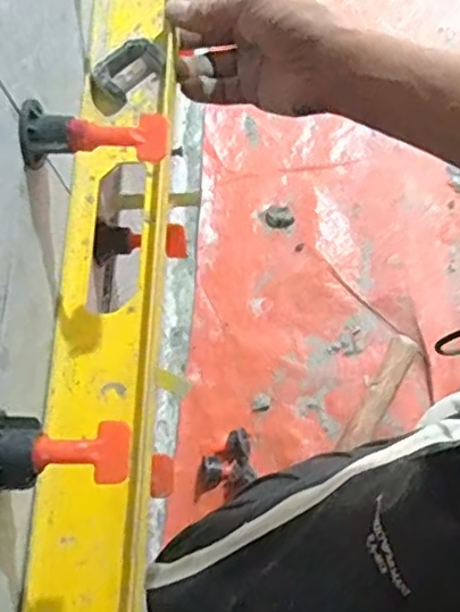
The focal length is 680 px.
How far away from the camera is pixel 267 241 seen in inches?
34.44

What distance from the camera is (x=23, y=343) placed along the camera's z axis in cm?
33.0

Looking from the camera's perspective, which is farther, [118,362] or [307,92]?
[307,92]

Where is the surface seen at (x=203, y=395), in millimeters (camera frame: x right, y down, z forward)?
(-30, 106, 818)

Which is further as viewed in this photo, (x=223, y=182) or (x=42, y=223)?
(x=223, y=182)

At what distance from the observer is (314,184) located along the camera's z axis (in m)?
0.896

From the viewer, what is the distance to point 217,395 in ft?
2.676

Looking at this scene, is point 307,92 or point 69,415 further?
point 307,92

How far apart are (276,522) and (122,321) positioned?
25.0cm

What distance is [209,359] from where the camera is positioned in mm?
832

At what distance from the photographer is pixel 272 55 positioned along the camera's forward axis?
409mm

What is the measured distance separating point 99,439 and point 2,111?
0.148 metres

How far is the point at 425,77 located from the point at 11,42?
0.221 meters

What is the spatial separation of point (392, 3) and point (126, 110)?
0.699 metres

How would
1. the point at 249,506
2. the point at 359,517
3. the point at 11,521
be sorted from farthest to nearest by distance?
the point at 249,506 → the point at 359,517 → the point at 11,521

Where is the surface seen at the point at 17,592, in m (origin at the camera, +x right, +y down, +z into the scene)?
(-0.096, 0.131, 0.322)

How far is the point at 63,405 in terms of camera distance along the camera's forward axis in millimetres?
359

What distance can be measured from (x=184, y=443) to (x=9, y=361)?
51.5 cm

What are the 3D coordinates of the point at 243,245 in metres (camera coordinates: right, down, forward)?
(0.019, -0.078, 0.879)

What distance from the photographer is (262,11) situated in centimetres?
39.5

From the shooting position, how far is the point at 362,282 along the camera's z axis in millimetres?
837

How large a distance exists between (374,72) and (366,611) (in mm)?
378

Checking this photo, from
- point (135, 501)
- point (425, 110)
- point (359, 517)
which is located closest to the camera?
point (135, 501)
